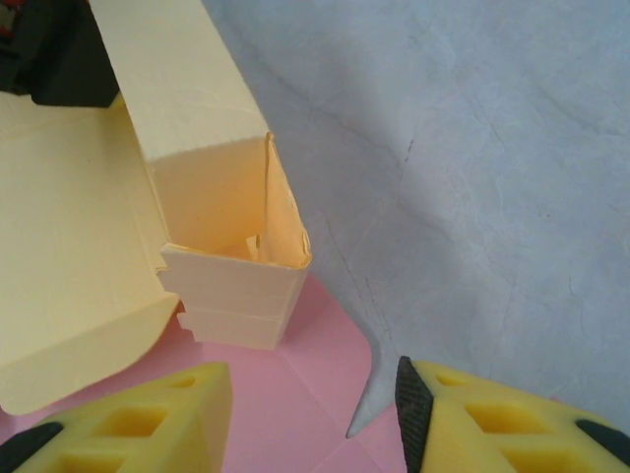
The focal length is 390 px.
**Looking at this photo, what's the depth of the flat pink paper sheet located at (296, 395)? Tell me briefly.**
The flat pink paper sheet located at (296, 395) sits about 0.191 m away.

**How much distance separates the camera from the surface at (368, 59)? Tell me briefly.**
It's roughly 0.273 m from the lens.

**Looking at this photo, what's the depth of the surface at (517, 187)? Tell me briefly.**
0.236 m or so.

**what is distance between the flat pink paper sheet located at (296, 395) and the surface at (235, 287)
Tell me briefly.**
Looks like 0.098 m.

